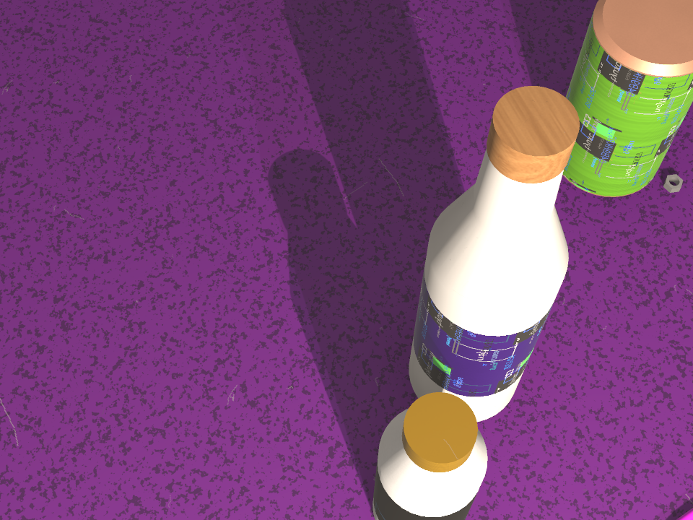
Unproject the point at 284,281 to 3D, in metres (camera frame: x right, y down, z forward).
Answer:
(-0.036, 0.012, 0.572)

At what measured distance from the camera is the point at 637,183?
58.6 cm

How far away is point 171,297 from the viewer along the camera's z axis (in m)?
0.567

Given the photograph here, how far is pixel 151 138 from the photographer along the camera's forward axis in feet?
2.030

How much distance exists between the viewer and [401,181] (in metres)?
0.604

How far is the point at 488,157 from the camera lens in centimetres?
35.9

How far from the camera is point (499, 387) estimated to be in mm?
491

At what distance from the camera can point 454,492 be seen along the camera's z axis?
0.418m

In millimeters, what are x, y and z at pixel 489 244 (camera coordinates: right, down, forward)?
(56, -6, 388)

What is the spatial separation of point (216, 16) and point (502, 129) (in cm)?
37.4

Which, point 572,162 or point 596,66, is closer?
point 596,66

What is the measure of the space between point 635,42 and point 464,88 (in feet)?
0.509

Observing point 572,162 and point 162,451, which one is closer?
point 162,451

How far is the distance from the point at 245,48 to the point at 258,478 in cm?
28.8

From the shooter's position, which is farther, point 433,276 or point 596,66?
point 596,66

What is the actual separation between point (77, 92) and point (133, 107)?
0.127ft

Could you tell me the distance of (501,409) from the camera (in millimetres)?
534
